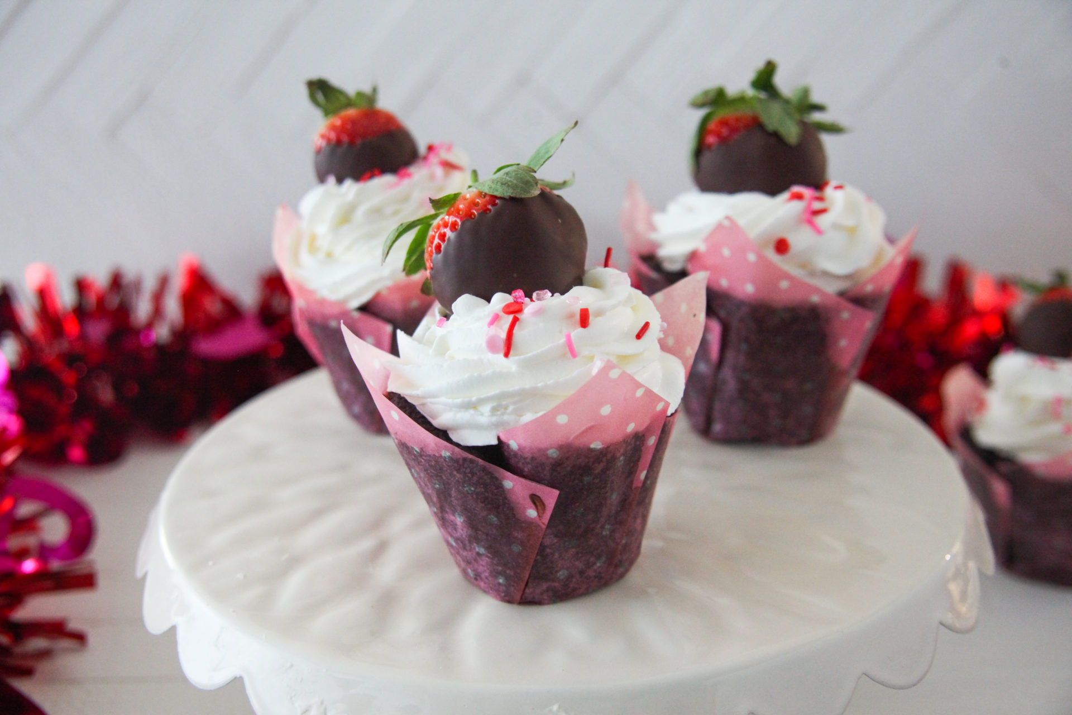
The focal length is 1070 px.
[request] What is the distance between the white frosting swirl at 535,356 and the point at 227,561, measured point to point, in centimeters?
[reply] 10.4 cm
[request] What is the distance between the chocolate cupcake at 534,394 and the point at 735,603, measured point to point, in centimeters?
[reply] 7.3 cm
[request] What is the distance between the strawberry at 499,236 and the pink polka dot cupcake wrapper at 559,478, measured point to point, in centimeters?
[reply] 5.8 cm
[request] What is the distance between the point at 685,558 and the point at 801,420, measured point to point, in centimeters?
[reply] 8.4 cm
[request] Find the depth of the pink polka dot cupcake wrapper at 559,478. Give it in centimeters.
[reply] 25.0 cm
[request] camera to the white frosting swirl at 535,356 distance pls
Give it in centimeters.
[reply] 24.4 cm
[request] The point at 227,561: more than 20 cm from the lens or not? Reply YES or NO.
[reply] YES
